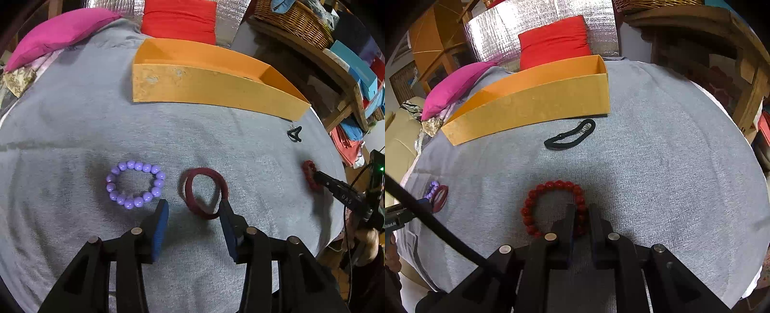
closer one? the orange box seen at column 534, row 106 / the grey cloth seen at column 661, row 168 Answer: grey cloth
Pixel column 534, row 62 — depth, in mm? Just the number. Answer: 603
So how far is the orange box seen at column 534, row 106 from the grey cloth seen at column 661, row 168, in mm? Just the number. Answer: 184
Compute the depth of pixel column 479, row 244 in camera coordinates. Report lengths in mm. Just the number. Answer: 115
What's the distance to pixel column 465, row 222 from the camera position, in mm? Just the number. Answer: 133
